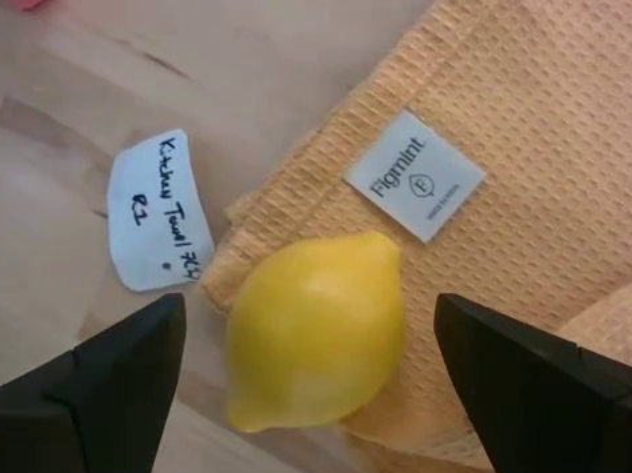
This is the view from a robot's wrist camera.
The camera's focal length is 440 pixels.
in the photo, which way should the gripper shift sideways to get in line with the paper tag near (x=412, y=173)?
right
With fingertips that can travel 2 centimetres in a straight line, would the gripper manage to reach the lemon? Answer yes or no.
Yes.
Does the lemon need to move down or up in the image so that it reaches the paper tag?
up
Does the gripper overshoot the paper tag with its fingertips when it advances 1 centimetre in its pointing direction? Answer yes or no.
No.
